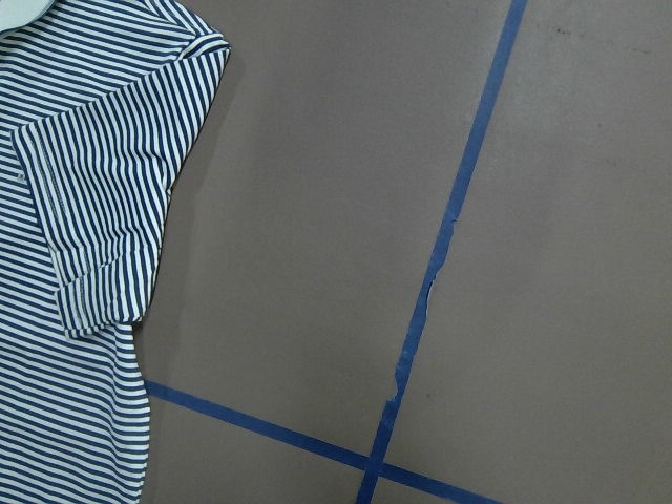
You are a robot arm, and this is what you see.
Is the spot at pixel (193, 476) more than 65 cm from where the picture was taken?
nope
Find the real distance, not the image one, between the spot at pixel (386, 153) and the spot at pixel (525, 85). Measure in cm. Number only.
10.6
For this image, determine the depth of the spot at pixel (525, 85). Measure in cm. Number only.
33.6
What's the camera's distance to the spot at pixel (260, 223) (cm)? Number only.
34.7
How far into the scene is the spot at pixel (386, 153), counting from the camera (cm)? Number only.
34.2
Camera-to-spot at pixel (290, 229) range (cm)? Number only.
34.5
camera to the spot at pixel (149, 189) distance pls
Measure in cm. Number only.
34.2
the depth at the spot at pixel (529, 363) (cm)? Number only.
32.4
